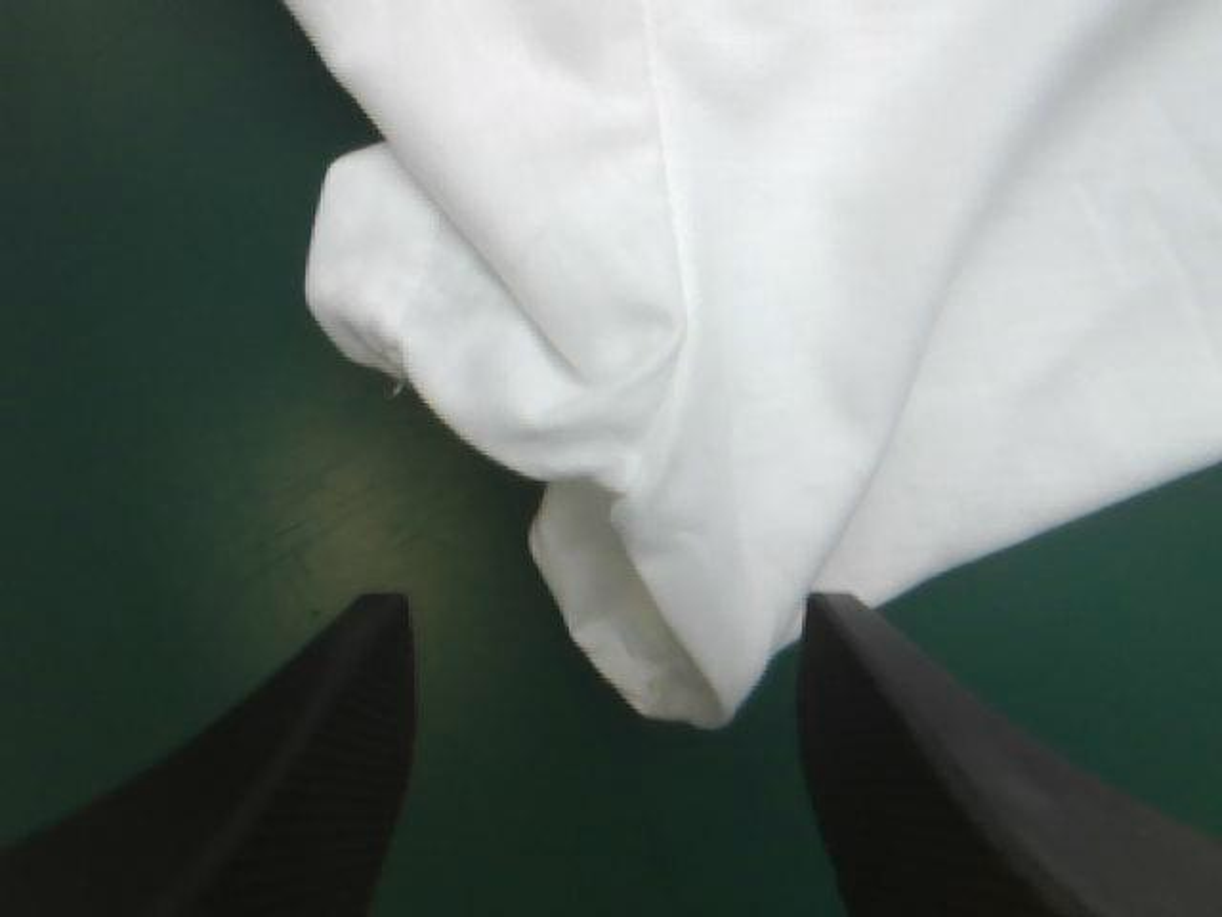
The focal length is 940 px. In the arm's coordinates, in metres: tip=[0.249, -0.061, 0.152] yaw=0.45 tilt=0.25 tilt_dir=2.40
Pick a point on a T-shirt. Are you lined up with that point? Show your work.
T-shirt: pixel (650, 652)
Going straight down, the gripper lands at: (632, 577)
Gap right in the image ≈ 0.002 m
Gap up in the image ≈ -0.021 m
Image right, in the arm's axes = (cos(yaw), sin(yaw)) = (cos(0.45), sin(0.45)) = (0.900, 0.435)
Image up, in the arm's axes = (-sin(yaw), cos(yaw)) = (-0.435, 0.900)
Move = gap right · image right + gap up · image up = 0.002 · (0.900, 0.435) + (-0.021) · (-0.435, 0.900) = (0.011, -0.018) m
New position = tip + move = (0.249, -0.061) + (0.011, -0.018) = (0.260, -0.079) m
Length of the move = √(0.011² + (-0.018)²) = 0.021 m
Lined up (within 0.02 m)? 0.021 ≥ 0.02, so no
